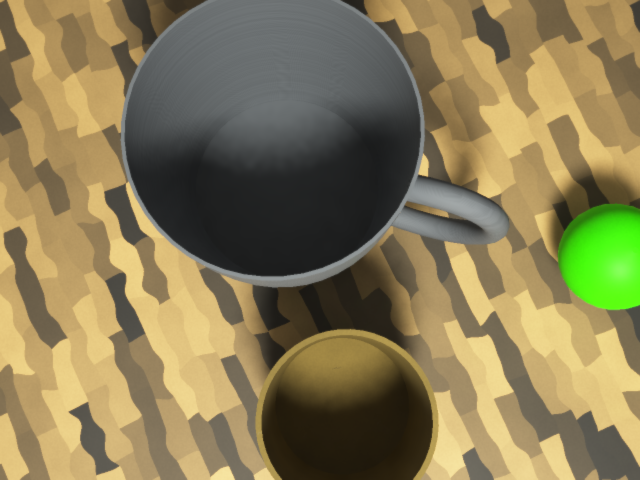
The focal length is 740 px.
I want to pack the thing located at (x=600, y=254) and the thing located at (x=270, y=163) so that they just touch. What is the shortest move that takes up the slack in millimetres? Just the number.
36
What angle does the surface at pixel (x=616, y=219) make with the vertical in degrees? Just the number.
51
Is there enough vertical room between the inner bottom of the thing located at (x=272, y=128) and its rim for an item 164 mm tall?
No
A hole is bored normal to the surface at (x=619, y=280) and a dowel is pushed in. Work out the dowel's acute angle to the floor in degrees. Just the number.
54
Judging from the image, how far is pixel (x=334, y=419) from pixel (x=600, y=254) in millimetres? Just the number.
130
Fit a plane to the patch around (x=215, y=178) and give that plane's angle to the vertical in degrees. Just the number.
90
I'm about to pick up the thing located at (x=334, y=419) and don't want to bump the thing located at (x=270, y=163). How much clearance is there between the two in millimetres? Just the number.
18
